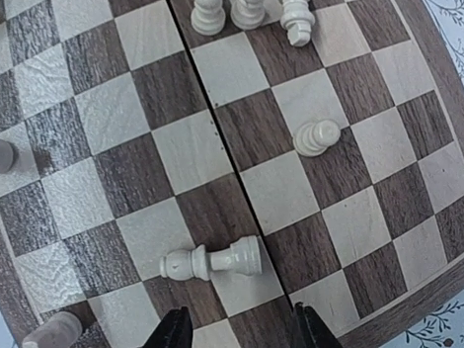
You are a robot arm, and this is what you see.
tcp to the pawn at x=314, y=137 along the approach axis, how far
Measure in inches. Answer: The gripper's remaining advance to be level with the pawn at x=314, y=137 is 2.3in.
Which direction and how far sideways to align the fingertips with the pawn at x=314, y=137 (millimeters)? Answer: For the fingers to line up with the pawn at x=314, y=137, the hand should shift 30mm right.
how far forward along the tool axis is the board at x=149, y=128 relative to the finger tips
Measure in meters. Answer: Ignoring sideways offset, the board at x=149, y=128 is ahead of the fingertips along the tool axis by 0.075m.
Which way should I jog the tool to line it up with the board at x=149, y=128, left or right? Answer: Relative to my fingers, the board at x=149, y=128 is on my left.
